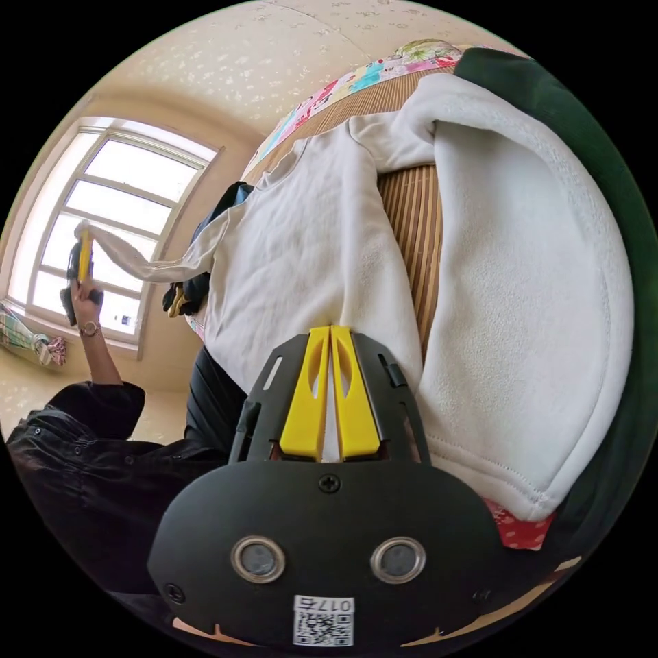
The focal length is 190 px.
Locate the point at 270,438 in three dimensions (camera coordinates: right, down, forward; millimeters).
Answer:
(-21, 37, 61)

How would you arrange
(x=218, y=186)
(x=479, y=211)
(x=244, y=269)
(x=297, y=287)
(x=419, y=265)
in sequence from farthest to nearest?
(x=218, y=186)
(x=244, y=269)
(x=297, y=287)
(x=419, y=265)
(x=479, y=211)

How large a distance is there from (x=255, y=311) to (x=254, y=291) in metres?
0.04

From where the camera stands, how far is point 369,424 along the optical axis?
67 mm

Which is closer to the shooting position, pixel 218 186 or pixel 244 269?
pixel 244 269

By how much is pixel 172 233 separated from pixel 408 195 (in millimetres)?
2132

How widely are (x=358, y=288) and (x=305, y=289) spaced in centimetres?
9.4

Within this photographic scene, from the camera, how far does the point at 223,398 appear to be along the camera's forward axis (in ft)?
1.67

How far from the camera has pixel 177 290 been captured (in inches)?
25.67

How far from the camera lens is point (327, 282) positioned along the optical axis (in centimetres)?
21.2

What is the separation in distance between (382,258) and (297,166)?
41.5 cm

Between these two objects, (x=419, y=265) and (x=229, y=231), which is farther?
(x=229, y=231)

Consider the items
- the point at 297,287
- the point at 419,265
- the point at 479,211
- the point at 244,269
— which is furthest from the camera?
the point at 244,269

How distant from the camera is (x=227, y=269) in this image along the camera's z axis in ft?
1.47

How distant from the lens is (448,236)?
0.349 ft

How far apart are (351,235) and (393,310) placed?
8.9 centimetres

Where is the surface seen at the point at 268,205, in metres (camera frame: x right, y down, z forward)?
(-0.146, -0.306, 0.384)

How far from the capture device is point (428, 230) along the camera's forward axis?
0.485 ft

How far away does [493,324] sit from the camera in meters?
0.09

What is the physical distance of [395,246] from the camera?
15.2 cm

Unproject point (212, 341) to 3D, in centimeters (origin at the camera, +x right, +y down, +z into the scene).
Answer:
(-28.9, 1.8, 42.1)

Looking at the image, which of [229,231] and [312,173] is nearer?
[312,173]

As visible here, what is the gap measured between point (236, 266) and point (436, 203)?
0.42 metres
